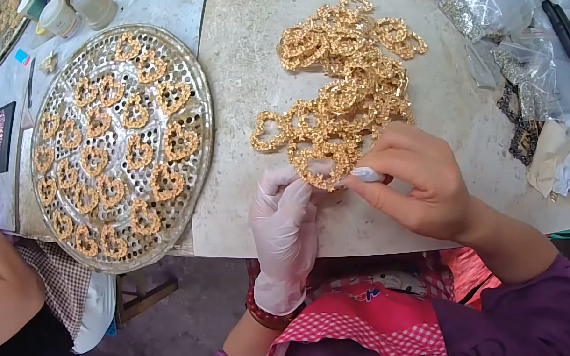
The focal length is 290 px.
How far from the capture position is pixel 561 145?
260 mm

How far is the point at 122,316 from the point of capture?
0.681m

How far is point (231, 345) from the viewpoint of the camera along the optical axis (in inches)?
14.28

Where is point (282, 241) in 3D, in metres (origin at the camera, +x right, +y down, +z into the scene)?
(-0.002, 0.056, 0.252)

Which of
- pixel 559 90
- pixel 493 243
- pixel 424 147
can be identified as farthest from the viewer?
pixel 559 90

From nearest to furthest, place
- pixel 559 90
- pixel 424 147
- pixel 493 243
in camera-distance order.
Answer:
pixel 424 147 → pixel 493 243 → pixel 559 90

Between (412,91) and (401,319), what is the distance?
0.268 metres

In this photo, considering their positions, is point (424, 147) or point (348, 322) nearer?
point (424, 147)

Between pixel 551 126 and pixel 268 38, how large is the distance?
0.412 meters

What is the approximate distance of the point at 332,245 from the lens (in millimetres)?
320

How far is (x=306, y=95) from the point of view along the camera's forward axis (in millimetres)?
332

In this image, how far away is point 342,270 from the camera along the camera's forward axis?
1.515ft

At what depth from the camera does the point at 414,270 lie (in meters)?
0.412

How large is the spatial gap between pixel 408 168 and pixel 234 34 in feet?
0.946

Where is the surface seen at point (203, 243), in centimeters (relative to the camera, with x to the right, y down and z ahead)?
(-9.9, 7.8, 33.3)

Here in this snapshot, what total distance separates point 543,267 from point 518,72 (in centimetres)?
26.9

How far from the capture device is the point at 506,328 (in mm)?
188

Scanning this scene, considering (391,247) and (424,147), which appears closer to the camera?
(424,147)

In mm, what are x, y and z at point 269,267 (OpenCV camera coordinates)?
(-15, 86, 271)

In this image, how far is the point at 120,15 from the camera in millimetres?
369

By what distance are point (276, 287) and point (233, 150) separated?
16.3cm

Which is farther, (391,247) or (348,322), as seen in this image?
(391,247)

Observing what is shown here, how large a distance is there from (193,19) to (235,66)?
0.365ft
